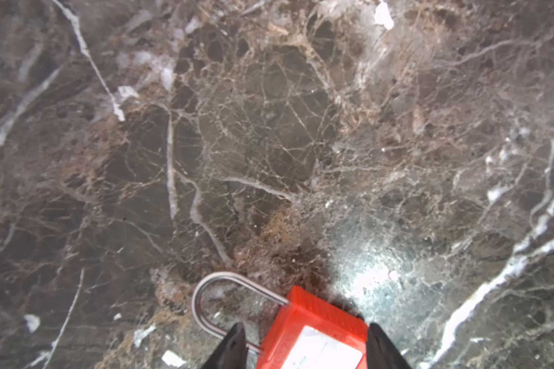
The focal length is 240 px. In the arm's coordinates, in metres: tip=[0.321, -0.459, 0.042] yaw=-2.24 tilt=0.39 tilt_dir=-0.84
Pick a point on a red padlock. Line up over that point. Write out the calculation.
Red padlock: at (312, 365)
Where the gripper would land: (300, 324)
Offset right in the picture ≈ 0.006 m
Offset up in the picture ≈ -0.018 m
Picture right, in the arm's axes = (cos(yaw), sin(yaw)) = (cos(-2.24), sin(-2.24)) = (-0.620, -0.784)
Picture up, in the arm's axes = (-sin(yaw), cos(yaw)) = (0.784, -0.620)
Move = offset right * picture right + offset up * picture up = 0.006 * (-0.620, -0.784) + (-0.018) * (0.784, -0.620) = (-0.018, 0.006) m
Target = tip + move = (0.321, -0.459) + (-0.018, 0.006) = (0.303, -0.453) m
Length of the move = sqrt((-0.018)^2 + 0.006^2) = 0.019 m
Already lined up (within 0.02 m)? 0.019 < 0.02, so yes
